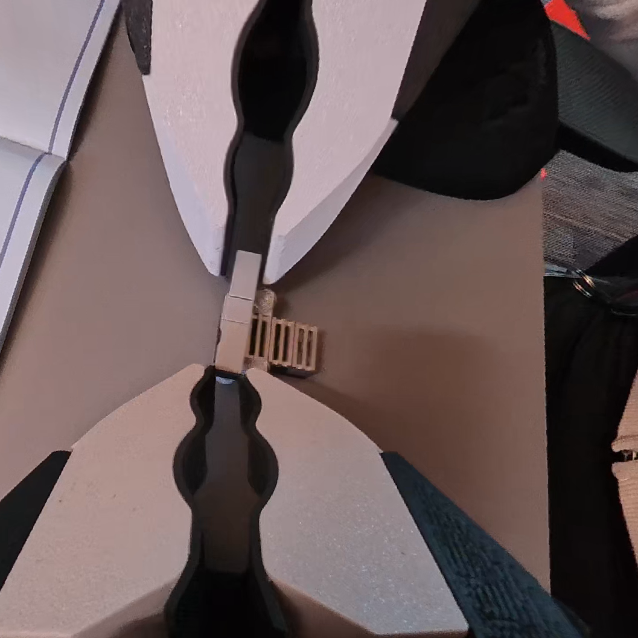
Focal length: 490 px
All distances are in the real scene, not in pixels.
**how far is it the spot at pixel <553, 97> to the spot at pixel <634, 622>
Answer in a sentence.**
It comes to 0.235 metres.

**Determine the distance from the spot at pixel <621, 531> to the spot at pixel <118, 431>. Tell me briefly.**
Approximately 0.242 metres.

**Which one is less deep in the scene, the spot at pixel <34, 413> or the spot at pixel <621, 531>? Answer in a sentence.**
The spot at pixel <34, 413> sits closer.

